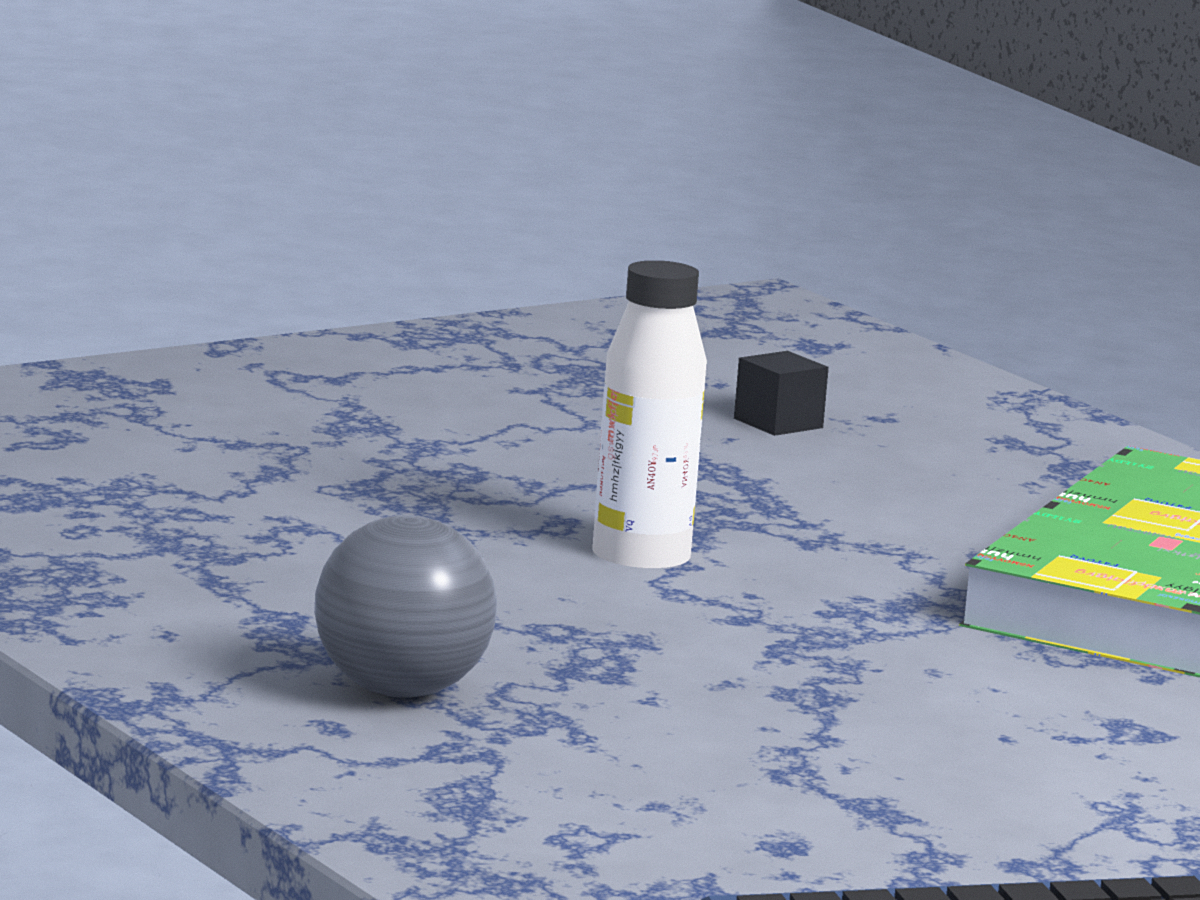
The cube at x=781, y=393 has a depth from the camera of 2.11 m.
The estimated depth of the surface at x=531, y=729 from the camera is 1.71 m.
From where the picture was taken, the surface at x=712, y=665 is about 1.80 m away.
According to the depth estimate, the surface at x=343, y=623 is 1.71 m from the camera.
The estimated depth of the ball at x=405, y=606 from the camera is 1.70 m.
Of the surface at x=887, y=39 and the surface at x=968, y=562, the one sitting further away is the surface at x=887, y=39.
